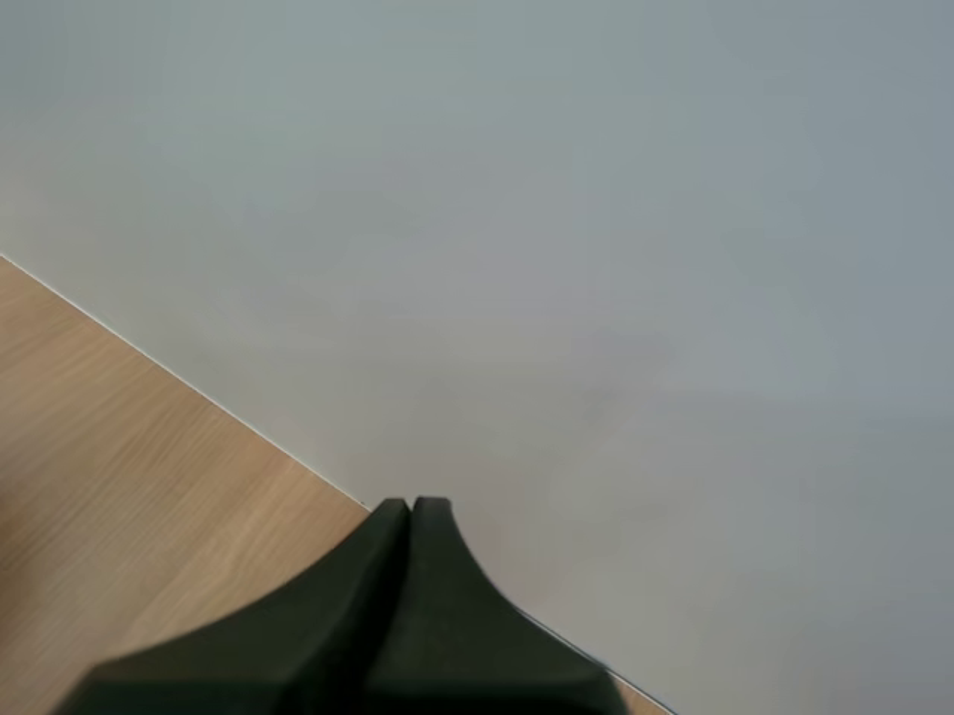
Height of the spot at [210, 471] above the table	0.0 cm
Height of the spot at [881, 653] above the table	19.4 cm
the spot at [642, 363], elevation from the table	26.7 cm
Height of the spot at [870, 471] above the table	27.8 cm
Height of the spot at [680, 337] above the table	28.5 cm
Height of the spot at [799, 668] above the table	14.5 cm
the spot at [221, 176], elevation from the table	23.6 cm
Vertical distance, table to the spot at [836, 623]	19.5 cm
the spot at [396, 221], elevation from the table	26.5 cm
